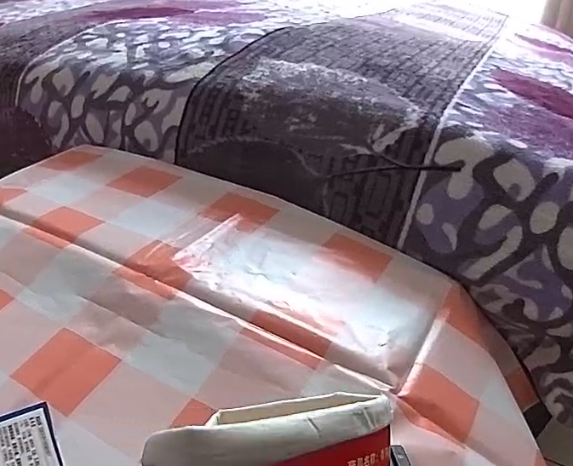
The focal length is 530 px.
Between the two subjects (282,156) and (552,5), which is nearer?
(282,156)

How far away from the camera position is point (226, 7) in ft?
3.114

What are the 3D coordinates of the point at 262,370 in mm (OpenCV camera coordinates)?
(-15, 86, 324)

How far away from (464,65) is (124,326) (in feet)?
2.049

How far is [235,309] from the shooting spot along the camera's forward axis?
362 mm

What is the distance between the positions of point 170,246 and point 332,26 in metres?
0.518

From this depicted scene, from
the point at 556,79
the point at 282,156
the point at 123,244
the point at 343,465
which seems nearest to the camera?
the point at 343,465

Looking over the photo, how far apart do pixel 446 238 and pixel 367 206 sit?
8.1cm

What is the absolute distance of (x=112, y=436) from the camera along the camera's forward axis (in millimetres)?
278

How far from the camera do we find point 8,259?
39.5 cm

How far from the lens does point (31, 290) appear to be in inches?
14.61

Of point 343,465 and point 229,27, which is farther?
point 229,27

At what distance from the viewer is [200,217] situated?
0.464 metres

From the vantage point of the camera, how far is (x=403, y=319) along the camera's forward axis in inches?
15.17

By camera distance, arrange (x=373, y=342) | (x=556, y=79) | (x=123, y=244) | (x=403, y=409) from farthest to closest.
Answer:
(x=556, y=79), (x=123, y=244), (x=373, y=342), (x=403, y=409)

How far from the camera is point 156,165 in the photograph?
0.558 meters

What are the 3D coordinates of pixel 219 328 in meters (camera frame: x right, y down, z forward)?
(-0.045, 0.064, 0.347)

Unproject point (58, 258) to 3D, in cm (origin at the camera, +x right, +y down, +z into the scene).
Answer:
(-18.3, 1.5, 39.5)

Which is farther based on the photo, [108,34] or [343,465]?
[108,34]

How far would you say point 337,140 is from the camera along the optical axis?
0.504 metres

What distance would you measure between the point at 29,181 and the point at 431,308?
41.9 cm

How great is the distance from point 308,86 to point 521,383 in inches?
14.81

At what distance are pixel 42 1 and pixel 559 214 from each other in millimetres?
1263
